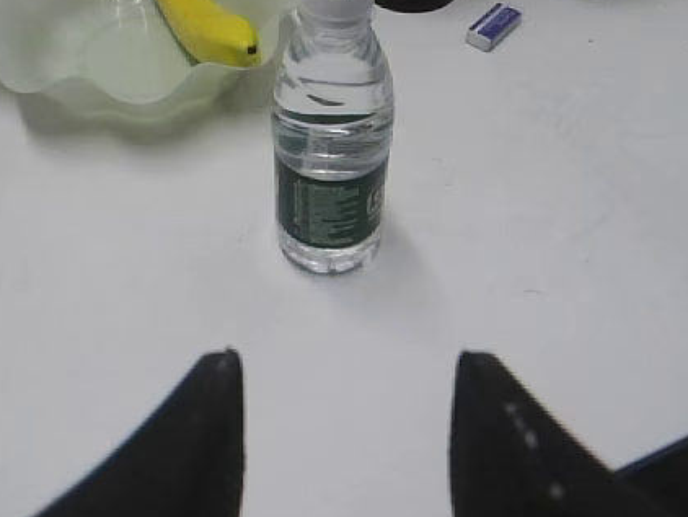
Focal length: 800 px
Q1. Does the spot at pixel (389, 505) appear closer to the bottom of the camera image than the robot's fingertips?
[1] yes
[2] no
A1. [1] yes

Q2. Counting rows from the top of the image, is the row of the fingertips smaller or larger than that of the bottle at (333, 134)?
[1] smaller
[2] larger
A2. [2] larger

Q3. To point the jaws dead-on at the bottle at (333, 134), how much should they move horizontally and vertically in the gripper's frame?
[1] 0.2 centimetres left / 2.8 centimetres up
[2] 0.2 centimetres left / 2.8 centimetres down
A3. [2] 0.2 centimetres left / 2.8 centimetres down

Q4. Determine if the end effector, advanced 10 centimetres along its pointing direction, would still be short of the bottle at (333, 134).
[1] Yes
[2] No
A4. [1] Yes

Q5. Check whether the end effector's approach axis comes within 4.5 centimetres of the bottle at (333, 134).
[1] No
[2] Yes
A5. [2] Yes

